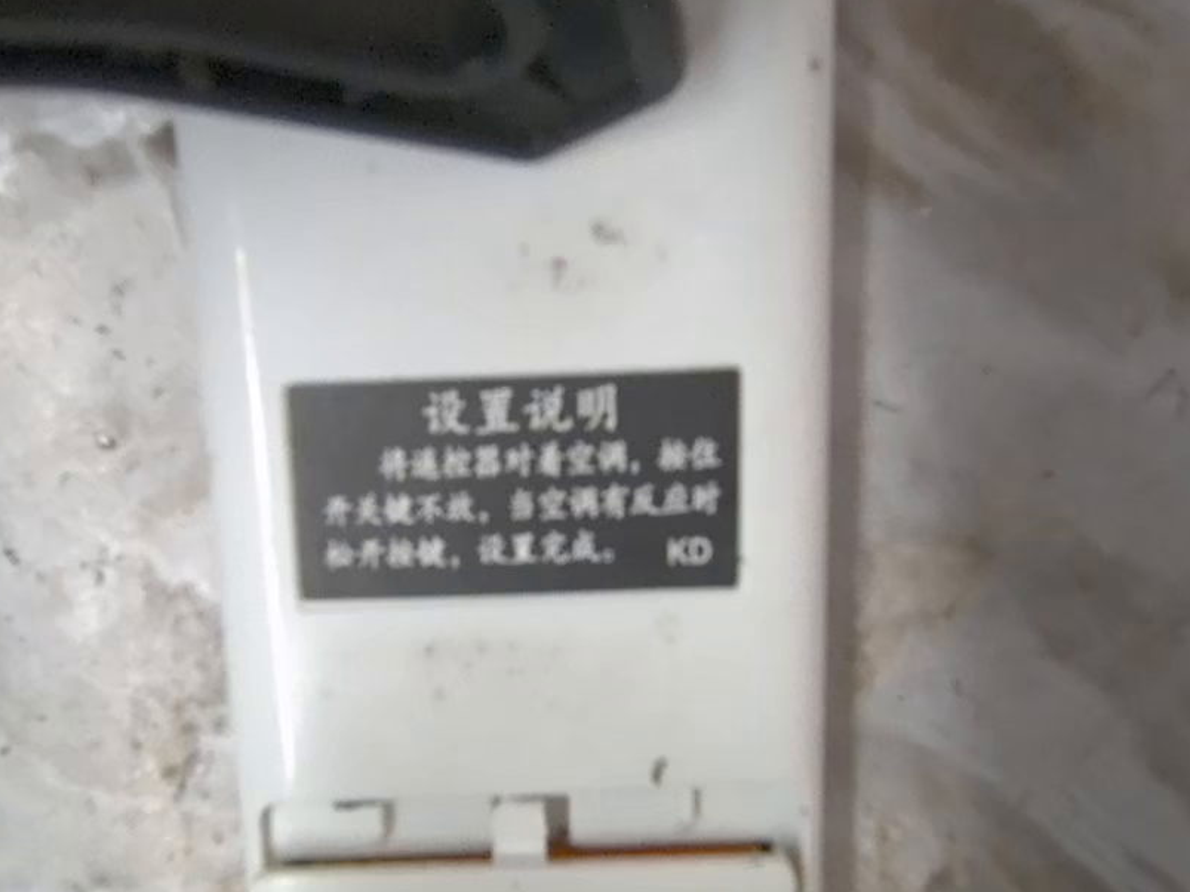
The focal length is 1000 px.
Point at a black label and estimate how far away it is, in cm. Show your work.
Position in the image: (469, 488)
Endpoints: (293, 492), (739, 478)
Apparent size = sqrt((739 - 293)^2 + (492 - 478)^2) = 446 px
Real size ≈ 3.7 cm
Depth = focal length * real size / apparent size = 1000 * 3.7 / 446 = 8.3 cm
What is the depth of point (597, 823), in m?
0.086
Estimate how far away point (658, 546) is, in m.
0.083
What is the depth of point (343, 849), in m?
0.087
